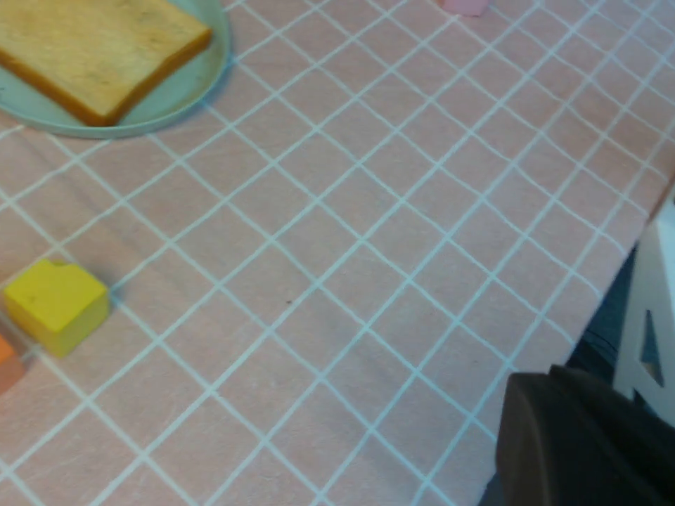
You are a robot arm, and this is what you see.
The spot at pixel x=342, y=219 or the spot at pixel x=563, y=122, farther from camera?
The spot at pixel x=563, y=122.
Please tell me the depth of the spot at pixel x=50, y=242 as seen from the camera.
369 mm.
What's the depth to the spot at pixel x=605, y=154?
592 mm.
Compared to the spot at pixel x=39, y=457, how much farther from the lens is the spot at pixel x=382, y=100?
239 mm.
